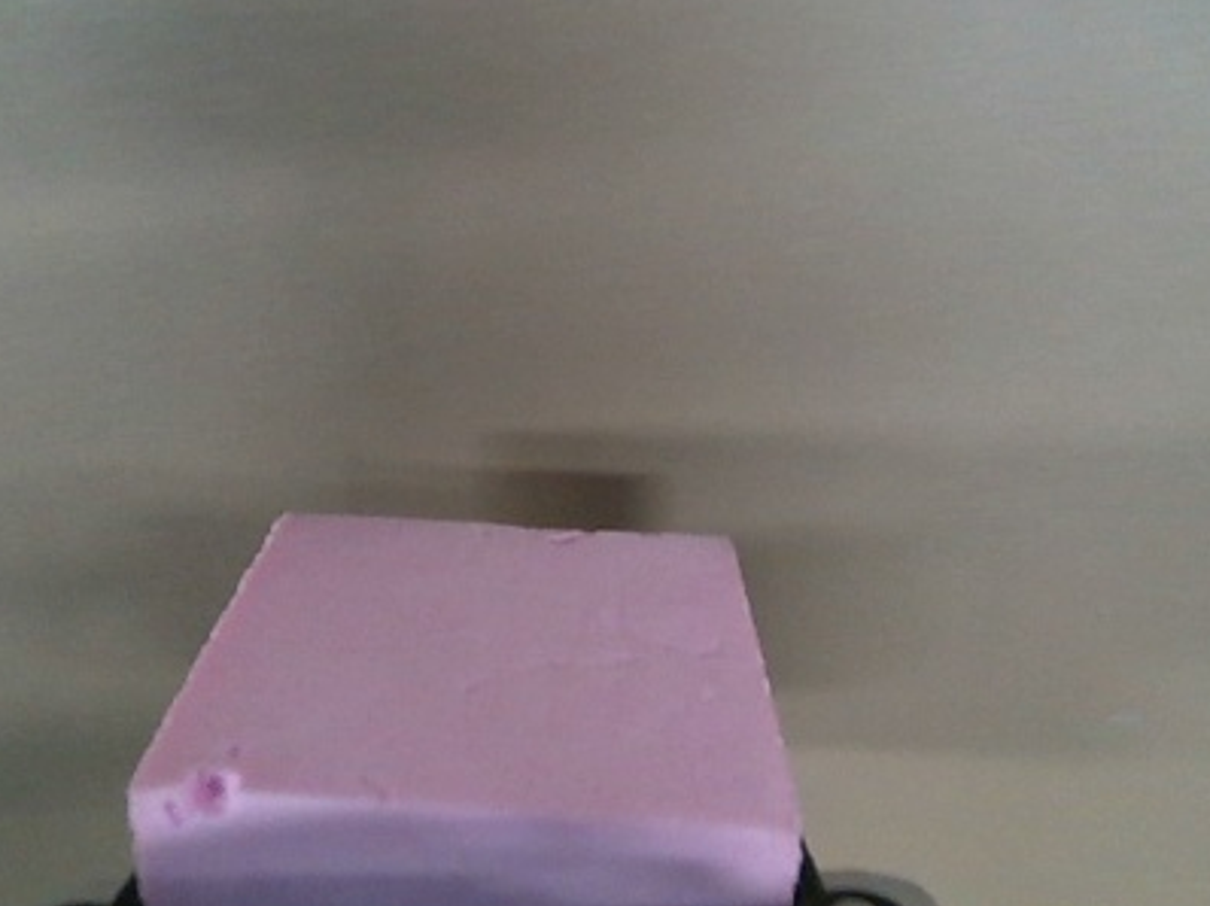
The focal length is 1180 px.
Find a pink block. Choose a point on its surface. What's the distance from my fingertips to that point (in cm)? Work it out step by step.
Where the fingertips would meet: pixel (492, 795), depth ≈ 16.4 cm
Pink block: pixel (463, 804), depth ≈ 10.3 cm
Forward = object depth − fingertip depth = 10.3 − 16.4 = -6.1 cm
Right of the fingertips ≈ 0.2 cm
Down from the fingertips ≈ -2.1 cm
Distance = √(forward² + right² + down²) = √((-6.1)² + 0.2² + (-2.1)²) = 6.5 cm
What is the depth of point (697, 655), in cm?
12.9
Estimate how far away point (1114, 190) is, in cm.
16.4
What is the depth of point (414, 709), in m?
0.115
